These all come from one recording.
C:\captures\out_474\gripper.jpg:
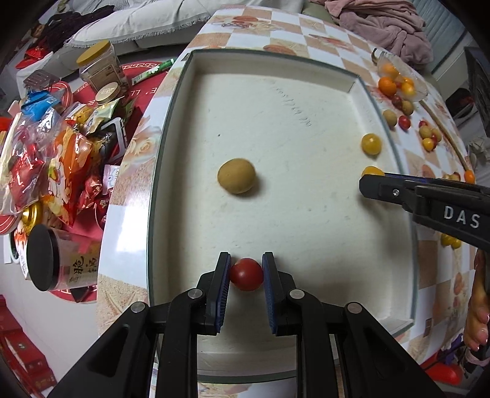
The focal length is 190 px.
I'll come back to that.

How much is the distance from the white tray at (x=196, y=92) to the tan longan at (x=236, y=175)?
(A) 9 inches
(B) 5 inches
(B) 5 inches

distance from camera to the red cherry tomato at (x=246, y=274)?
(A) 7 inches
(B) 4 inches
(B) 4 inches

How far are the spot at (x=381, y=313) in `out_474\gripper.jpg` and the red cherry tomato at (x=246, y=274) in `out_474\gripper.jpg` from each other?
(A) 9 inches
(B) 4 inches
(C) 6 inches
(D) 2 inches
(C) 6 inches

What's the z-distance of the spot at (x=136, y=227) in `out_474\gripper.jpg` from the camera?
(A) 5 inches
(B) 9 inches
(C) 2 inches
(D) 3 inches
(A) 5 inches

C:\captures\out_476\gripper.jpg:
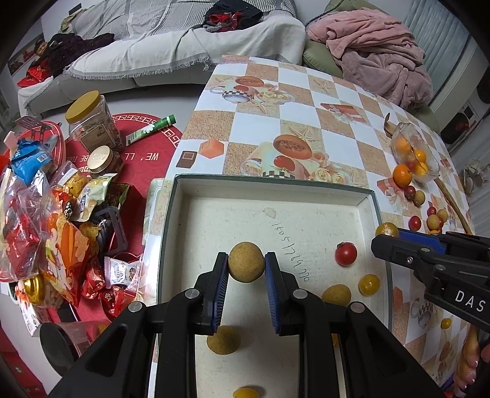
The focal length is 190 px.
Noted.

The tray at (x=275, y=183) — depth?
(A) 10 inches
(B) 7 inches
(B) 7 inches

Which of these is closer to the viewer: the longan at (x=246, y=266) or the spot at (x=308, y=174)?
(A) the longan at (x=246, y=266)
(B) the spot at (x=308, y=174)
(A) the longan at (x=246, y=266)

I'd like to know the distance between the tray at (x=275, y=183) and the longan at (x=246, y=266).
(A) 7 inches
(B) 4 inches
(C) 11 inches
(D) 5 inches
(B) 4 inches

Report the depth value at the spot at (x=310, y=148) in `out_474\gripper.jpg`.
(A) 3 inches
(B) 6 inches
(B) 6 inches

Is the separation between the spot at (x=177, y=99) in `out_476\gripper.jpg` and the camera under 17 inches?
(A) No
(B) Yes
(A) No

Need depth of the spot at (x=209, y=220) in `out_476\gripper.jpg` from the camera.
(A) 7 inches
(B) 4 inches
(A) 7 inches

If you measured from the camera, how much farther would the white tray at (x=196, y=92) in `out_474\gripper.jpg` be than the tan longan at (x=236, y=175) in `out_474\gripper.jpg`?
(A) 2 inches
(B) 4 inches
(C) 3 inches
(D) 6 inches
(A) 2 inches

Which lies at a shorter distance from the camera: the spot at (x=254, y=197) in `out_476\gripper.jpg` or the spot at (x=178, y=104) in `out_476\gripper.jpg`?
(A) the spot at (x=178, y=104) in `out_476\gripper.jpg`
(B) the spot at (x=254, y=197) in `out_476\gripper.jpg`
(B) the spot at (x=254, y=197) in `out_476\gripper.jpg`

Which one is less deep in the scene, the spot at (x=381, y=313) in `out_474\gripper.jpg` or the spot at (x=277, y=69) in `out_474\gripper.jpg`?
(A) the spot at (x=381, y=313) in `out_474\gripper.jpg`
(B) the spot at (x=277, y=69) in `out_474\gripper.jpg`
(A) the spot at (x=381, y=313) in `out_474\gripper.jpg`

